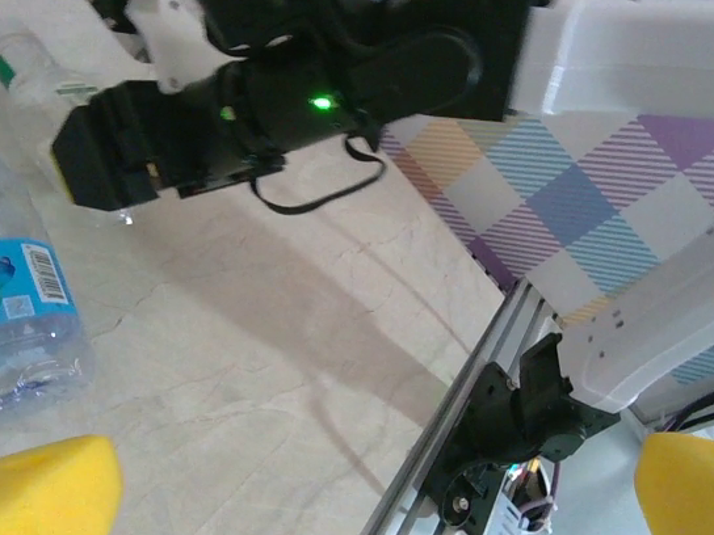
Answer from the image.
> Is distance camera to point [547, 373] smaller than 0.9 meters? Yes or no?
yes
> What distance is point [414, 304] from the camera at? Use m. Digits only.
0.58
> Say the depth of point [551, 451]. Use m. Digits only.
0.43
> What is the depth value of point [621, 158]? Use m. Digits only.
0.64
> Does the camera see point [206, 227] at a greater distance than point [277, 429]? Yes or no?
yes
